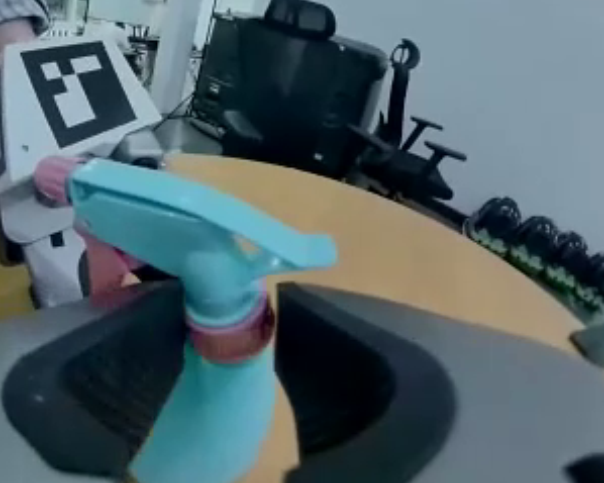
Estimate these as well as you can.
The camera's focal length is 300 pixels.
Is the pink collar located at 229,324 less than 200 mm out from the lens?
Yes.
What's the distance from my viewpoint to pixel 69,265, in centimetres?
Looks like 12.0 cm.
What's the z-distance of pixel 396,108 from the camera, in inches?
Its depth is about 69.4 in.
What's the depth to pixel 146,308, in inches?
It's roughly 3.5 in from the lens.
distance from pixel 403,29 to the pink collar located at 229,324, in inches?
About 106.6 in.
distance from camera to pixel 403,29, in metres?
Pixel 403,29 sits about 2.061 m away.
